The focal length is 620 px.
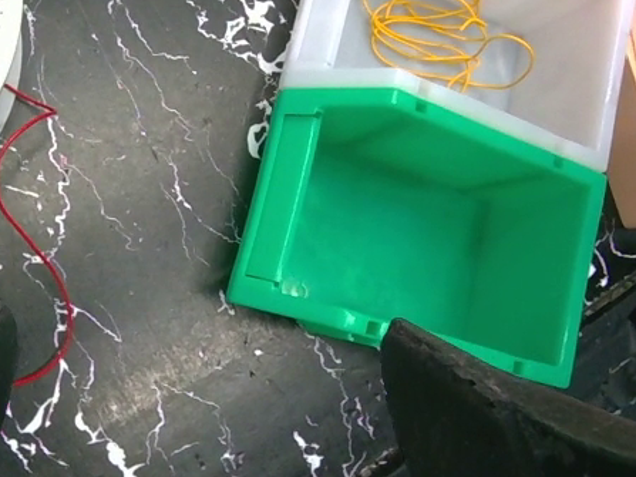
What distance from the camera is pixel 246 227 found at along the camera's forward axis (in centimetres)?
32.7

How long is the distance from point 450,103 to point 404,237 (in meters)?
0.102

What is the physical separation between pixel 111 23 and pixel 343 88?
0.133 m

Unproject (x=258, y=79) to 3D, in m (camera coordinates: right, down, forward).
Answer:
(-0.036, -0.095, 0.367)

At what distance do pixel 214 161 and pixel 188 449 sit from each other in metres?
0.163

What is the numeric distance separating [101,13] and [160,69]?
4.4 cm

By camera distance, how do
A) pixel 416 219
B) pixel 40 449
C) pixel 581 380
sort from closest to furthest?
pixel 40 449 → pixel 416 219 → pixel 581 380

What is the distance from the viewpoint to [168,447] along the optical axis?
328mm

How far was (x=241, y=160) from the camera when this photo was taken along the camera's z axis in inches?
14.12

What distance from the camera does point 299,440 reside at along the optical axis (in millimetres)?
365

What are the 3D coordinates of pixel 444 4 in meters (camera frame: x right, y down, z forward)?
(0.081, -0.154, 0.429)

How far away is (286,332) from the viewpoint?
365 mm

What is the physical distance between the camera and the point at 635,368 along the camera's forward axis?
490 mm

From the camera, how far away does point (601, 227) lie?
18.99 inches

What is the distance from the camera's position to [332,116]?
0.334 metres

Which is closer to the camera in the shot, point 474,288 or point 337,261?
point 337,261

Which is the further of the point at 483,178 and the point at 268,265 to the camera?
the point at 483,178

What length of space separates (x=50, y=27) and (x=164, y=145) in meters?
0.088

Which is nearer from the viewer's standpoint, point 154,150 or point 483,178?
point 154,150

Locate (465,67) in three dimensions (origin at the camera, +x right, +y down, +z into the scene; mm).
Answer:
(95, -113, 434)

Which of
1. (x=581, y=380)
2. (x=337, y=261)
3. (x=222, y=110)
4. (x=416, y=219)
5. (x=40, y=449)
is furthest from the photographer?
(x=581, y=380)

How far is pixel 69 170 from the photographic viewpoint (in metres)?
0.313

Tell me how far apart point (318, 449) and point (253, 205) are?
0.500 ft
